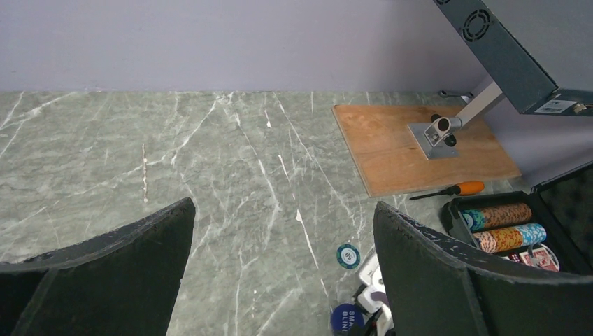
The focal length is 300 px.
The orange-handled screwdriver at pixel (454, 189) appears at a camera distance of 61.7 cm.
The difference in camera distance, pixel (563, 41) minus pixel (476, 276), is 31.5 cm.
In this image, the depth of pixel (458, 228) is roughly 53.7 cm.
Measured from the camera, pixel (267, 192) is 50.2 cm away.
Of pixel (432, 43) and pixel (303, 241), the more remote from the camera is pixel (432, 43).
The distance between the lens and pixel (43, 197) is 39.8 cm.
